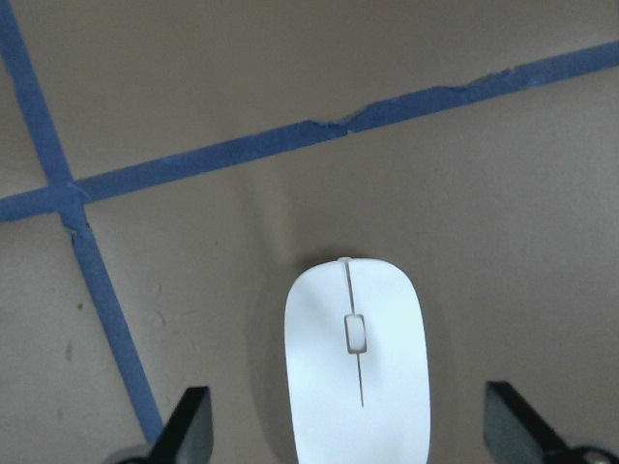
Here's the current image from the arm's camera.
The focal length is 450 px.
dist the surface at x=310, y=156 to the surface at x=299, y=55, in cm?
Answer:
Around 4.0 centimeters.
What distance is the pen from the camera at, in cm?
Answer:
I don't see a pen.
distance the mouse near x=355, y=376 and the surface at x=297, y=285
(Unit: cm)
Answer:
Around 4.6 centimeters.
